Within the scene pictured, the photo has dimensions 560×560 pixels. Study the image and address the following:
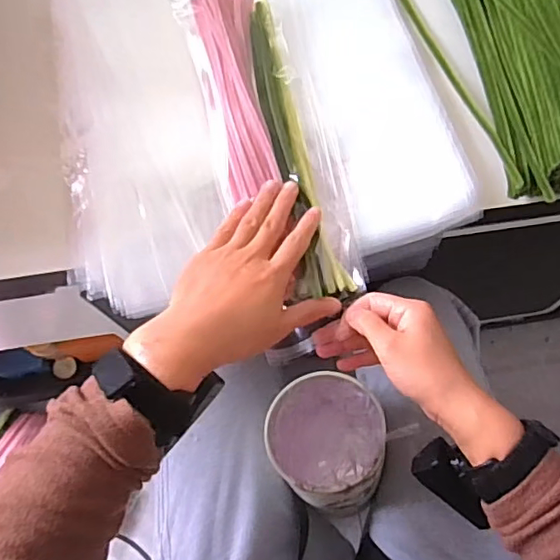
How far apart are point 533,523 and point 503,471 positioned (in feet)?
0.12

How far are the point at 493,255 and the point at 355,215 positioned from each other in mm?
521

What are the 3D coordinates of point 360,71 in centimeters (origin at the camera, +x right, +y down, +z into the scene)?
(7.8, -19.3, 51.2)

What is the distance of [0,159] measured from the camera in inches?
29.09

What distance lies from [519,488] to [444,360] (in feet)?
0.31

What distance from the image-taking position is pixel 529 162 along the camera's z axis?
0.44m

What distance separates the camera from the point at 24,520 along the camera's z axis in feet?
0.98

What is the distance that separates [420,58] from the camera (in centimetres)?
51.0

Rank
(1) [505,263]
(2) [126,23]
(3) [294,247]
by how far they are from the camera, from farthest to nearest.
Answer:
(1) [505,263], (2) [126,23], (3) [294,247]

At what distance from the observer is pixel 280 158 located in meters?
0.46

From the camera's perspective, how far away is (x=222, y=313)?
0.36m

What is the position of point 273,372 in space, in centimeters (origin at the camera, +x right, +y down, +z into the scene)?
(-0.4, 8.9, 52.8)

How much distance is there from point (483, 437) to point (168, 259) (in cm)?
27.6

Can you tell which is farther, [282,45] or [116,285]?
[282,45]

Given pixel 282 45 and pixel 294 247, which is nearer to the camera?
pixel 294 247

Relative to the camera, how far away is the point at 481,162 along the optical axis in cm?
45.6

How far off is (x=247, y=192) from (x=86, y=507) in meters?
0.25

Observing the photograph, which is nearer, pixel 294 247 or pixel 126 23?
pixel 294 247

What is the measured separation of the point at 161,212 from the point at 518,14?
355 mm

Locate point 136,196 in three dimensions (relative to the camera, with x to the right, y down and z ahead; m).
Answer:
(-0.116, -0.069, 0.479)

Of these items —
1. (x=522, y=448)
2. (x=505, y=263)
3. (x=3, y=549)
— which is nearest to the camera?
(x=3, y=549)

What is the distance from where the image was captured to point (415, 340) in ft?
1.22

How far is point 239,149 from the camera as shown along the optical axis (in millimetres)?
463
